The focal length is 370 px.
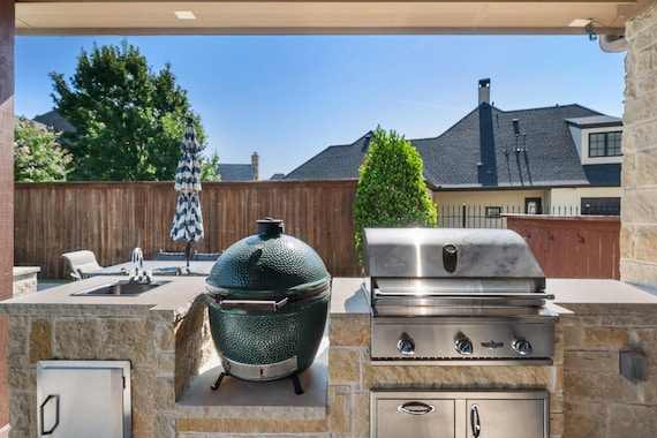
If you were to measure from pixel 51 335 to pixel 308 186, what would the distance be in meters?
5.84

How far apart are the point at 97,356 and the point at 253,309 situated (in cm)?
85

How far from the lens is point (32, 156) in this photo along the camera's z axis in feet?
31.7

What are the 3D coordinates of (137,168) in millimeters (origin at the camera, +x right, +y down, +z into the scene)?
(-6720, -1775, 13441)

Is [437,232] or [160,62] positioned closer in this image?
[437,232]

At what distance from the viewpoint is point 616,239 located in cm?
386

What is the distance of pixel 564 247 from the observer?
4.82 meters

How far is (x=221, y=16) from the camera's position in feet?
9.30

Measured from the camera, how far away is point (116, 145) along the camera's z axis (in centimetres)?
1335

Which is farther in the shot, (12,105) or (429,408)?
(12,105)

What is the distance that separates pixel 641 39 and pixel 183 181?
14.2 feet

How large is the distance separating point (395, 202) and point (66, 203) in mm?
6836

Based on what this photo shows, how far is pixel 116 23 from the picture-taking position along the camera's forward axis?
9.71 feet

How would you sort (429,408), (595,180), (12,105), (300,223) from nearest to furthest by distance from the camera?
(429,408) → (12,105) → (300,223) → (595,180)

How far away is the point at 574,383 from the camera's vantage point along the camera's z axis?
203cm

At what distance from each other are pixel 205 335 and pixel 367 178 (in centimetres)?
438

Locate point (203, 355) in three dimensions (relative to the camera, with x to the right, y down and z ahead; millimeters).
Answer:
(-798, 875, 2428)

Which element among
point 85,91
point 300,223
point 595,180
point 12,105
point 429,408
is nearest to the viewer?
point 429,408

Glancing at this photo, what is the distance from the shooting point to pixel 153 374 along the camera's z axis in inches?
76.3

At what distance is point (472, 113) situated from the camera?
1525 centimetres

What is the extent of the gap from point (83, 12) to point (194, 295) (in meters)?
2.25

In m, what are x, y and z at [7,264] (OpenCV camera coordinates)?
(-2.22, 0.32, 2.68)

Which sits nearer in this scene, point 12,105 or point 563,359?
point 563,359
